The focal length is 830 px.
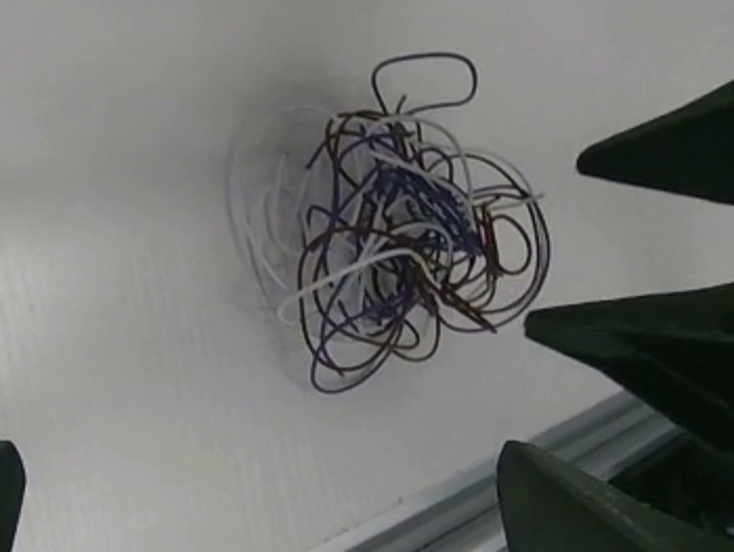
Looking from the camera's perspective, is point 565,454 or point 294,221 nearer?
point 294,221

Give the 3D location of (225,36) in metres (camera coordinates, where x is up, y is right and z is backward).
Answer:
(0.093, -0.057, -0.324)

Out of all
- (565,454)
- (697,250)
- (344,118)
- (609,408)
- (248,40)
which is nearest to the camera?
(248,40)

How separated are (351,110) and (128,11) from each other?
0.367 ft

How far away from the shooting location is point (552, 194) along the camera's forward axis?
1.584ft

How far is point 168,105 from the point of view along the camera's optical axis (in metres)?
0.303

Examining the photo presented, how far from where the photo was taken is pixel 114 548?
275mm

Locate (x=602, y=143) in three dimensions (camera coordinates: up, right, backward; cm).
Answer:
(4.8, 8.5, -32.3)

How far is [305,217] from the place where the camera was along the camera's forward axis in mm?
349

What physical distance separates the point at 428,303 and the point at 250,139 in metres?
0.113

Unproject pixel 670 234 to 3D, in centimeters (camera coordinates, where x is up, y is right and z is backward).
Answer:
(2.6, 19.9, -58.3)

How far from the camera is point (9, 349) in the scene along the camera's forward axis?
9.93 inches

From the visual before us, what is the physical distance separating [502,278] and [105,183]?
9.18 inches

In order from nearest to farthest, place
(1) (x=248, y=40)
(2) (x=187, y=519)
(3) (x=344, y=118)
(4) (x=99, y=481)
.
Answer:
(4) (x=99, y=481)
(2) (x=187, y=519)
(1) (x=248, y=40)
(3) (x=344, y=118)

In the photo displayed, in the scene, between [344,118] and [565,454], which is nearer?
[344,118]

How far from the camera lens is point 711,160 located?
12.11 inches

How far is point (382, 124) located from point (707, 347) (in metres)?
0.180

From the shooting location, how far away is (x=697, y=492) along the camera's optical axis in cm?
56.4

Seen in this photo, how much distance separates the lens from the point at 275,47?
0.343 m

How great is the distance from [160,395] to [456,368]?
0.566 feet

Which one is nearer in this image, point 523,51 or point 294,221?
point 294,221

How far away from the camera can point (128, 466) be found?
0.922 feet

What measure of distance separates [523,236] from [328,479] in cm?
18.4
